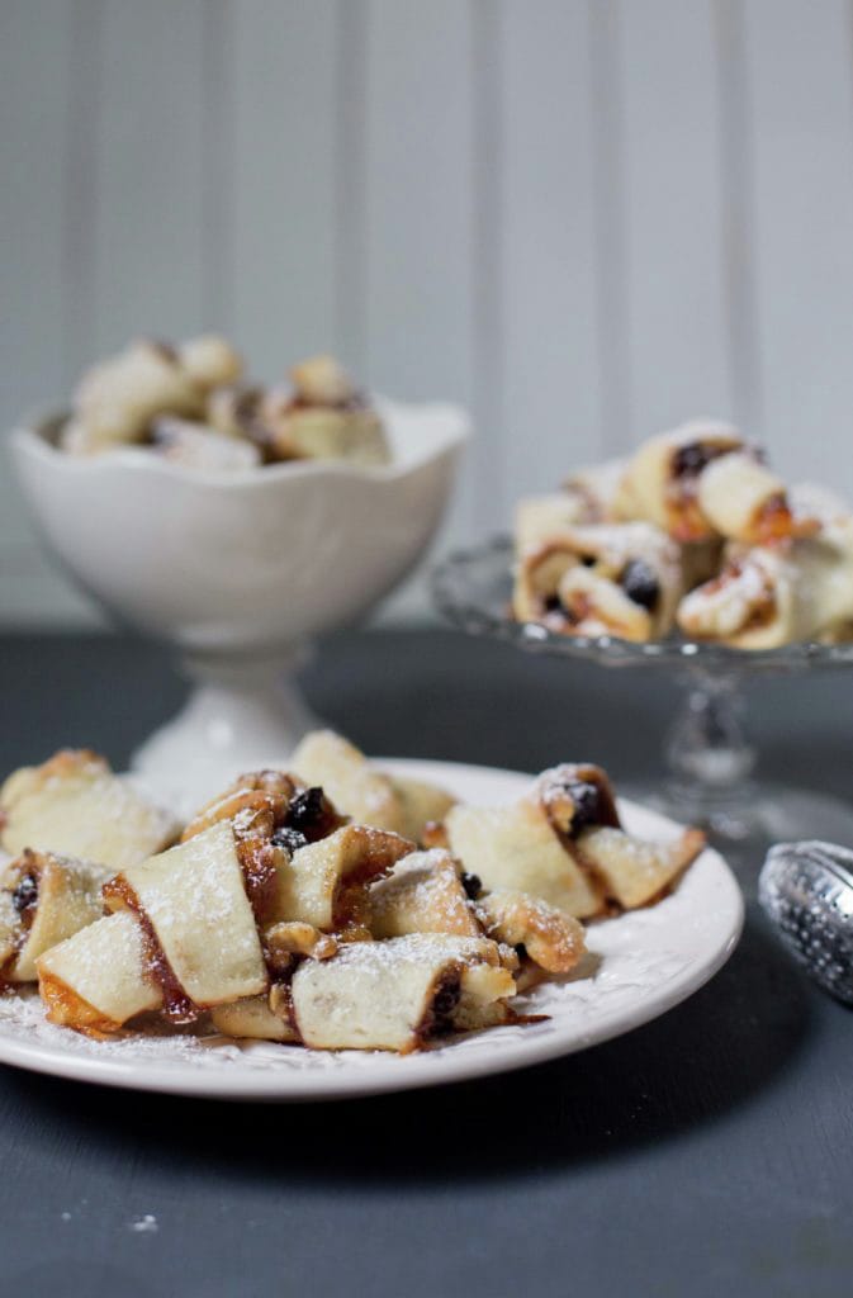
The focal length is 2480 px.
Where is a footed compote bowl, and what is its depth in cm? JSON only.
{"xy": [237, 569], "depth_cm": 86.9}
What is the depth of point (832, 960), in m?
0.653
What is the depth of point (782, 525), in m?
0.782
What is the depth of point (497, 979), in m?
0.599
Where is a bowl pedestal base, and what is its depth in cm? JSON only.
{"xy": [224, 728], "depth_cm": 91.7}
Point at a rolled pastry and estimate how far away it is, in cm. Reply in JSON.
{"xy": [564, 847], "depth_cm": 67.6}
